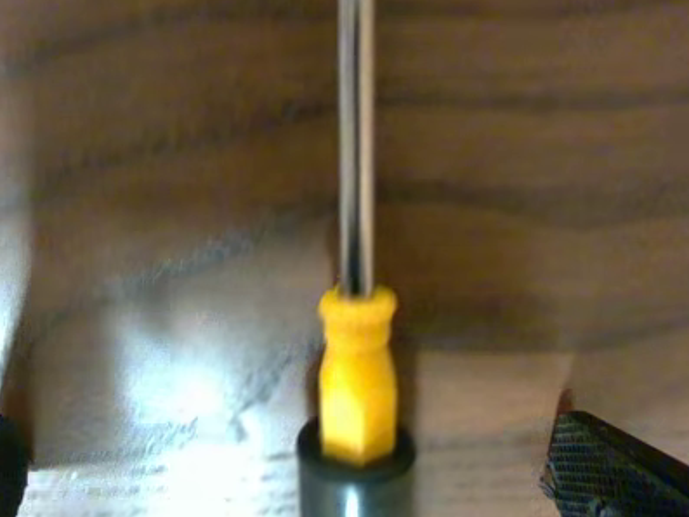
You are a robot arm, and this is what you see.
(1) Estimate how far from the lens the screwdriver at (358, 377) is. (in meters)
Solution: 0.080 m
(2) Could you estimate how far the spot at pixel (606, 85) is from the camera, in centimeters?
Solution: 8.2 cm
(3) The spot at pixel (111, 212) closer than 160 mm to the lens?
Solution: yes
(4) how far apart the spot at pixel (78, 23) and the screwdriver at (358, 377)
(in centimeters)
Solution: 6.1 cm
